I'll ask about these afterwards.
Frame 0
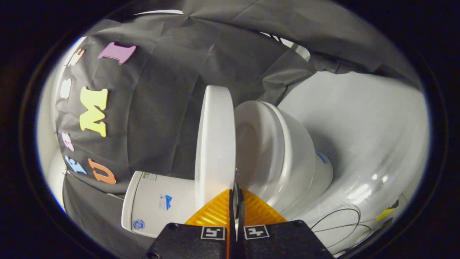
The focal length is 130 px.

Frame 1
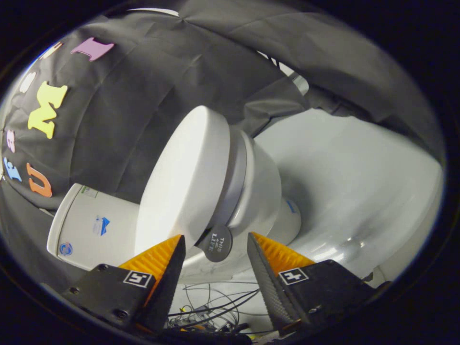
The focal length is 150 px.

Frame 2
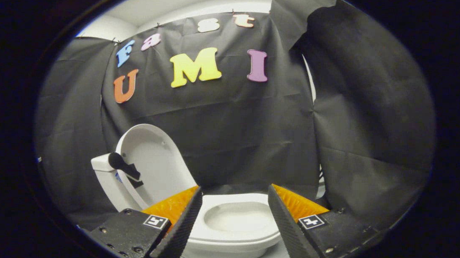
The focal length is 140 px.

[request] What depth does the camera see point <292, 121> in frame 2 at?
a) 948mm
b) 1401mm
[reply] a) 948mm
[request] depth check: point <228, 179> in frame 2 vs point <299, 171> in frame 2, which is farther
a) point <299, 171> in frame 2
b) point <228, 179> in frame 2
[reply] b) point <228, 179> in frame 2
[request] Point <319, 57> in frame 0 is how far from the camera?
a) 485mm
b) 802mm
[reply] a) 485mm
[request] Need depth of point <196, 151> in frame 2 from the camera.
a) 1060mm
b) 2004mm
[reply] a) 1060mm
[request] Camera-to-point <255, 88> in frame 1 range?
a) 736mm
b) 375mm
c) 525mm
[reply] a) 736mm
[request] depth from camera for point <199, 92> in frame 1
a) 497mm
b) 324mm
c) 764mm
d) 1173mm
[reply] c) 764mm
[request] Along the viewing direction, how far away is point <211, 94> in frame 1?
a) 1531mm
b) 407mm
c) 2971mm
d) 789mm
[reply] d) 789mm
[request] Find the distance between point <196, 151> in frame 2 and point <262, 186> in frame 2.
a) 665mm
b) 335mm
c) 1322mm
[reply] a) 665mm
